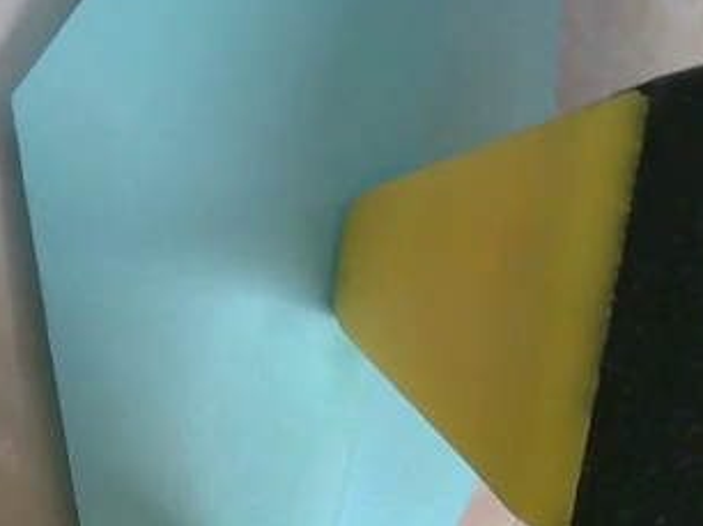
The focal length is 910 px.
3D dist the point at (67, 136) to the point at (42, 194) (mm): 6
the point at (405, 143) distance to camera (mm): 119
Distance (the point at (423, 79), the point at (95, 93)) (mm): 52
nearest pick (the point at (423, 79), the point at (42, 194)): point at (42, 194)
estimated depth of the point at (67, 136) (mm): 80
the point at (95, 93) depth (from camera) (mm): 82
